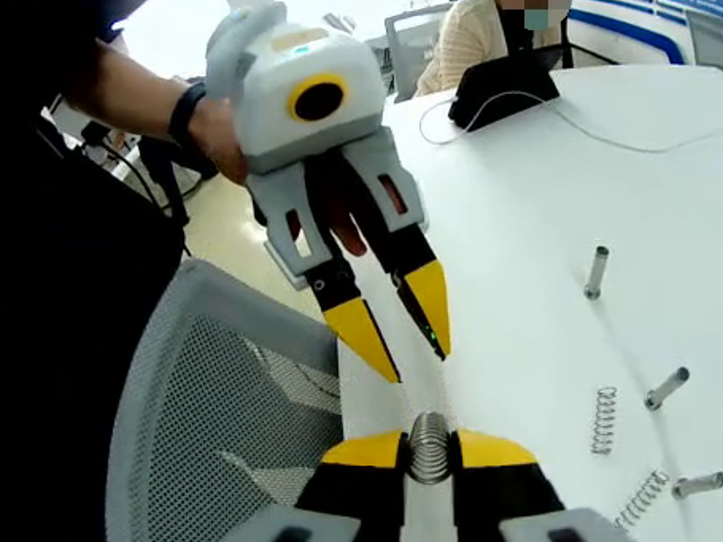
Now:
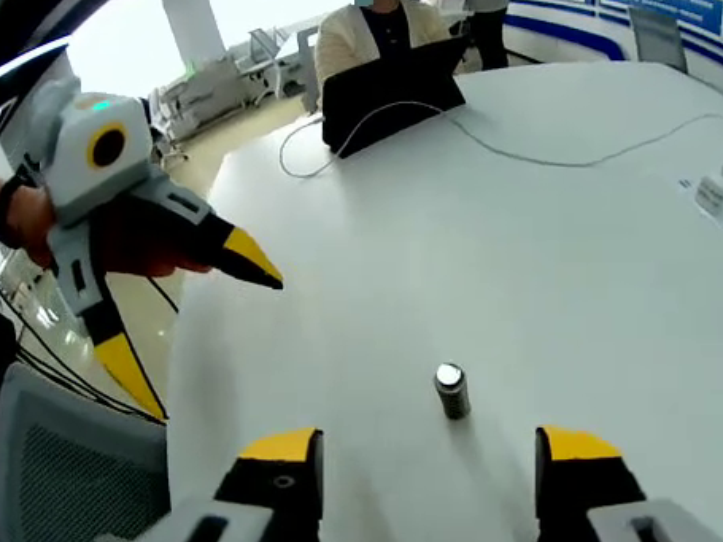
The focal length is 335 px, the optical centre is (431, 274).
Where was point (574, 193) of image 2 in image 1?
[651, 170]
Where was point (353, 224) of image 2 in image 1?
[494, 180]
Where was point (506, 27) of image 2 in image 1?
[569, 21]
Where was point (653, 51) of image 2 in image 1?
[709, 51]
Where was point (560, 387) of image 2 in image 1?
[651, 286]
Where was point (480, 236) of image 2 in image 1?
[590, 193]
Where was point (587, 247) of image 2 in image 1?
[662, 206]
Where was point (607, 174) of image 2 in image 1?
[673, 158]
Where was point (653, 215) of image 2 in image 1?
[706, 190]
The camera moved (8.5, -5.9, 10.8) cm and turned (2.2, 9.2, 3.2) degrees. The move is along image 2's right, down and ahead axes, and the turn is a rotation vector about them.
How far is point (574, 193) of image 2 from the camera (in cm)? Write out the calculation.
Same point in image 1: (651, 170)
Lens distortion: too large to triangulate
Depth by eye ≈ 31.2 cm
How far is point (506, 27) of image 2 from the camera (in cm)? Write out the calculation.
Same point in image 1: (569, 21)
Lens distortion: too large to triangulate
Depth by eye ≈ 283.3 cm
